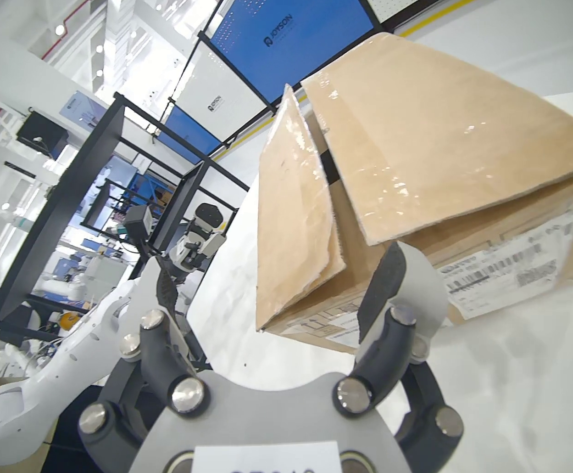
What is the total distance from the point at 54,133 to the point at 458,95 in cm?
413.8

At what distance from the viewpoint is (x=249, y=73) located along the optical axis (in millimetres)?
2314

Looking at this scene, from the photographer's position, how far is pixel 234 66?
2.27 meters

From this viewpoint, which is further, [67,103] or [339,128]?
[67,103]

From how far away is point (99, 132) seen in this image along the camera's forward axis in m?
0.67

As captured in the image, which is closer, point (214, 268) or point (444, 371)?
point (444, 371)

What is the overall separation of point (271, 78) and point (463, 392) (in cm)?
280.5

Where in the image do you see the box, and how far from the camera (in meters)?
[408, 129], 0.172 meters

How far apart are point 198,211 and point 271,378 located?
32.9 centimetres

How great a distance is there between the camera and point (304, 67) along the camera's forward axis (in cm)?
212.7

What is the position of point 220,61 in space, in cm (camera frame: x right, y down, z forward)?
(-70.9, -185.2, 227.9)

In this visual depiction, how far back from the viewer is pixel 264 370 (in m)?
0.38

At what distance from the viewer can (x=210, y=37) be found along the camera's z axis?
206.1 cm

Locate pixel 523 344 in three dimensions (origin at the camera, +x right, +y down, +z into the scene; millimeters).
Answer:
(207, 94, 183)

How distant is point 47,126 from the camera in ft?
8.35

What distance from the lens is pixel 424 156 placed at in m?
0.15

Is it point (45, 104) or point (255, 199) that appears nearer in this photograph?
point (255, 199)

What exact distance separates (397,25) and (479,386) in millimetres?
2392
